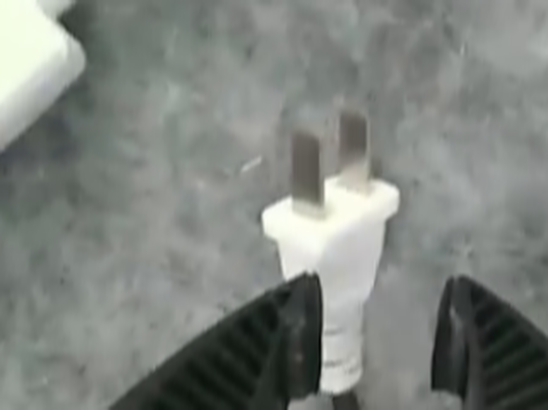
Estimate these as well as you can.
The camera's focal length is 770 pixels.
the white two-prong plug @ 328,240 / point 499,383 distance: 4.2 cm.
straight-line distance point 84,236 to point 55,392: 3.0 cm.
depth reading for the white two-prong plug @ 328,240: 12.9 cm.
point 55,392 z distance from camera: 15.0 cm.
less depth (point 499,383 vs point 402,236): Point 499,383.
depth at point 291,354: 11.6 cm.
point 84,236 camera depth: 14.4 cm.
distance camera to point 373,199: 13.7 cm.
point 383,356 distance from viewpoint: 14.7 cm.
